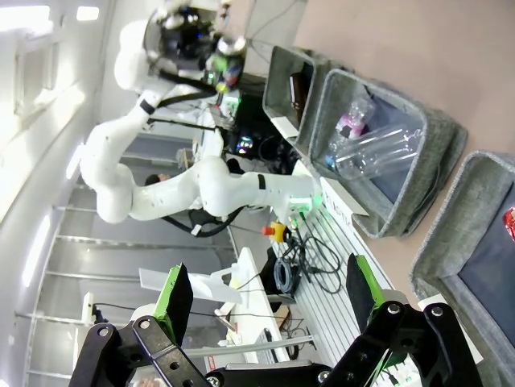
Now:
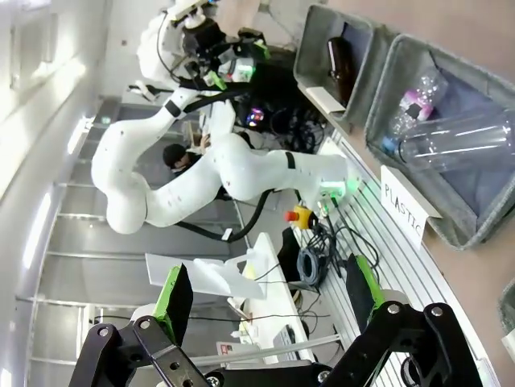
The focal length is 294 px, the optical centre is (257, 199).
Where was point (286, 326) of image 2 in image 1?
[264, 329]
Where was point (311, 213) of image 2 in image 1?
[285, 227]
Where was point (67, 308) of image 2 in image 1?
[64, 325]
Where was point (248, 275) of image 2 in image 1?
[232, 285]
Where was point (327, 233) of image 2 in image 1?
[298, 244]
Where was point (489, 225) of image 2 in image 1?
[395, 214]
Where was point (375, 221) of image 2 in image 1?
[336, 230]
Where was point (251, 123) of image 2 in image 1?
[241, 151]
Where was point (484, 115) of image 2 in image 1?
[404, 129]
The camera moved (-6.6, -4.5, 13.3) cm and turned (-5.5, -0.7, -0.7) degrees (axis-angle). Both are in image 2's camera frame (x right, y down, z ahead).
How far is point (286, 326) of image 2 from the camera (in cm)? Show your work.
Match in image 1: (264, 329)
Lens distortion: too large to triangulate
Depth ≈ 93.1 cm
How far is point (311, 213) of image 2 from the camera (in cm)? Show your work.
Match in image 1: (285, 227)
Lens distortion: small
Without the rotation = (285, 227) rotated by (5.5, 0.7, 0.7) degrees = (288, 199)
Shift in x = 288 − 311 = -23 px
Pixels from centre = 288 − 257 = 31 px
Depth = (focal length × move right − pixels from centre × move ahead) ÷ shift = (294 × (-6.6) − 31 × 13.3) ÷ (-23) = (-1940.4 − 412.3) ÷ (-23) = -2352.7 ÷ (-23) = 102.3 cm
